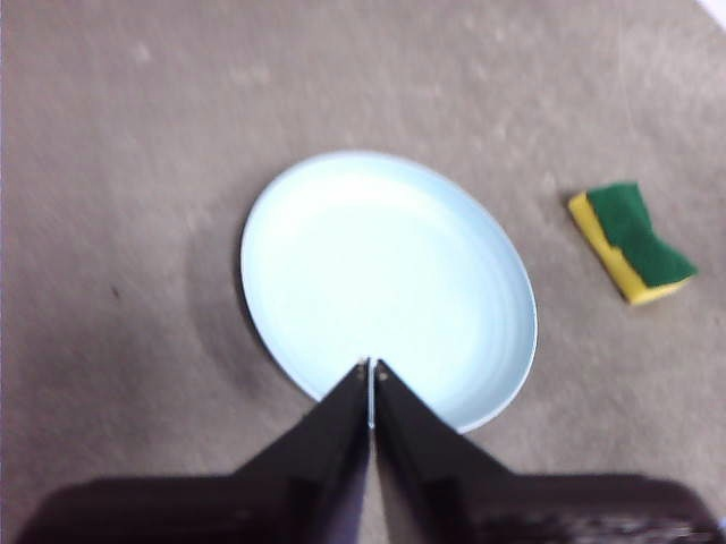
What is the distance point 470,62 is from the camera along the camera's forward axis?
531 mm

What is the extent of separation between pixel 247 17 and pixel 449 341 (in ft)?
1.052

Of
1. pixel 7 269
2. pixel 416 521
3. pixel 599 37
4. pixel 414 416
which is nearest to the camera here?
pixel 416 521

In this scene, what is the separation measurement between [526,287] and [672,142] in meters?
0.368

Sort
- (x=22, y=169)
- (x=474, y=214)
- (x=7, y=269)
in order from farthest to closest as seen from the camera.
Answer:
(x=474, y=214), (x=22, y=169), (x=7, y=269)

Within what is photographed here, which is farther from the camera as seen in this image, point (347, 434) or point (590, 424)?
point (590, 424)

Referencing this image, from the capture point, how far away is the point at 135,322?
0.900ft

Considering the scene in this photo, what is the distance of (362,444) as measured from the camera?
111 mm

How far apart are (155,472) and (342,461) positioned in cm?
19.3

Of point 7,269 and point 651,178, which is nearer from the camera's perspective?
point 7,269

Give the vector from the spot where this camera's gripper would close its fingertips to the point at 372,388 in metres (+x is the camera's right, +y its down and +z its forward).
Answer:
(0.000, 0.000, -0.013)

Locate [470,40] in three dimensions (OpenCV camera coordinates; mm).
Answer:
(105, -249, 554)

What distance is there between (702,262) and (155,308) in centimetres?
49.2

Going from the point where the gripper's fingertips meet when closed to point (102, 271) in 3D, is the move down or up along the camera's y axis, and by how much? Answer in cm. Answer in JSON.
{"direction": "up", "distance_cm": 2.8}

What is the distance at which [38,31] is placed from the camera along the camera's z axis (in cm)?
34.9

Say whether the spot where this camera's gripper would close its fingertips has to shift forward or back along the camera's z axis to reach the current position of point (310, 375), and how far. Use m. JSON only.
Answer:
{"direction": "forward", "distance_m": 0.155}

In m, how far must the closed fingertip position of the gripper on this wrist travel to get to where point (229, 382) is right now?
0.167

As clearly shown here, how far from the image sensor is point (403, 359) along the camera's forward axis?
32.0cm

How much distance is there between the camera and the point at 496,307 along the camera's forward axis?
0.367 metres

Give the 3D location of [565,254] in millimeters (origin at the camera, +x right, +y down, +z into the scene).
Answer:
(162, -15, 432)

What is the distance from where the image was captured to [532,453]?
327mm

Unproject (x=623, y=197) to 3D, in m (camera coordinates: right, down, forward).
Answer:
(0.209, -0.063, 0.431)

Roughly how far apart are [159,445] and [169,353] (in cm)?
4.8

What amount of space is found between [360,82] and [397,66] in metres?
0.054

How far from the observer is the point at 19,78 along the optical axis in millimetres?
325

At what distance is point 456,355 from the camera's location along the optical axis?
336 millimetres
